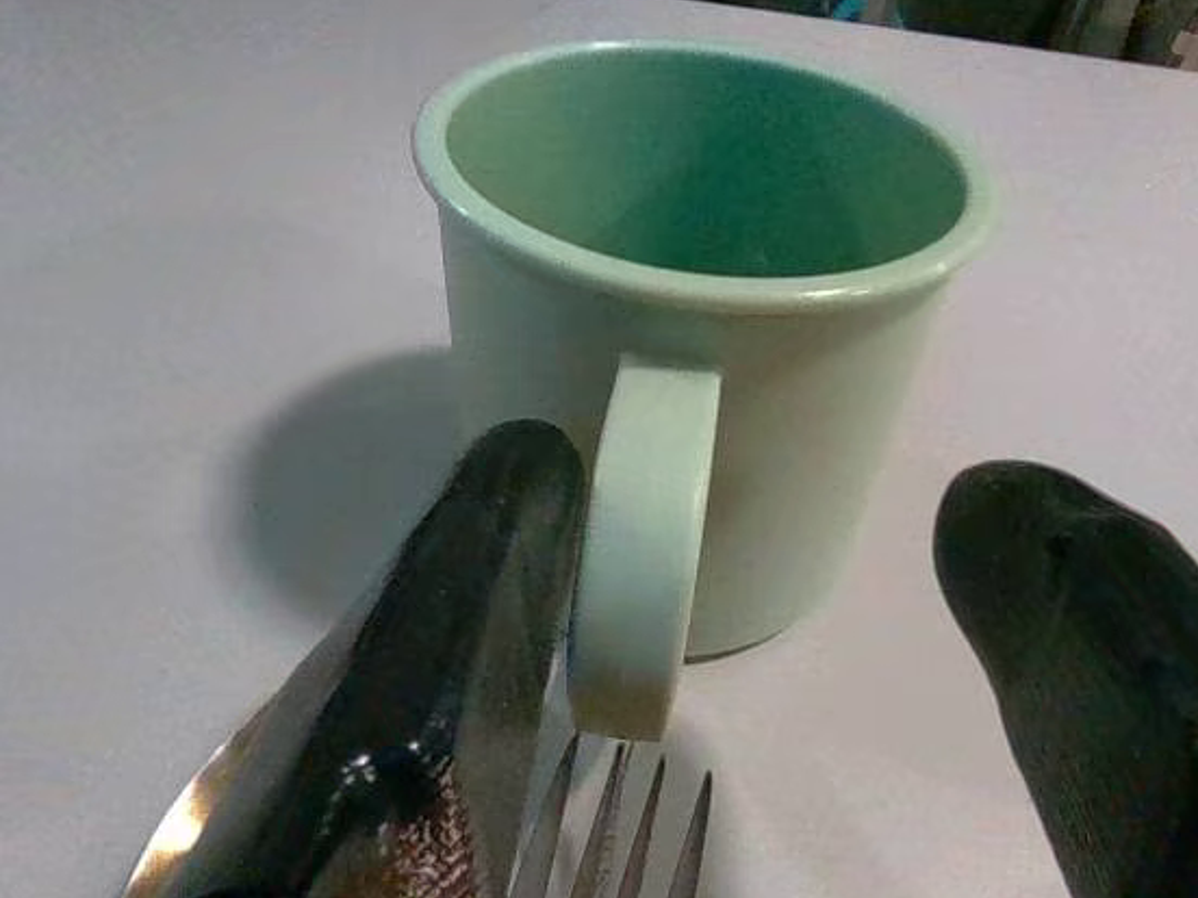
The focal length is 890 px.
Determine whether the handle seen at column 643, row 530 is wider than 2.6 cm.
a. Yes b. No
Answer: b
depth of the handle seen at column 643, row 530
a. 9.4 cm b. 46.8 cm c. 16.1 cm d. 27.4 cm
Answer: a
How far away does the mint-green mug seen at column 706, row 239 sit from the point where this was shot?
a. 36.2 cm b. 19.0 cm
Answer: b
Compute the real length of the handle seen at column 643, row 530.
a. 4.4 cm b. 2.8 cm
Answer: a
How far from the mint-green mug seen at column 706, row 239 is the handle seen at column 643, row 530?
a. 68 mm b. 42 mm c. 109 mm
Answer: c
